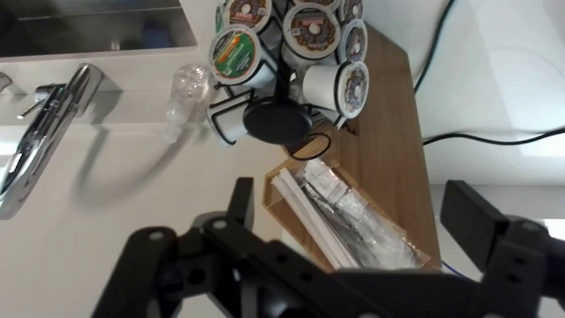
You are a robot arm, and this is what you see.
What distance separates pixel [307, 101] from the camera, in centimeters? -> 33.6 cm
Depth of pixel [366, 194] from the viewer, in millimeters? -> 427 mm
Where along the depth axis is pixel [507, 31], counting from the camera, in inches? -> 24.0 in
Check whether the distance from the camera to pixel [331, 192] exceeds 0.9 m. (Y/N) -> N
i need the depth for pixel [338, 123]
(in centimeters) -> 37.2 cm
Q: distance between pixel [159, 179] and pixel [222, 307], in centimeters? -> 63.5 cm
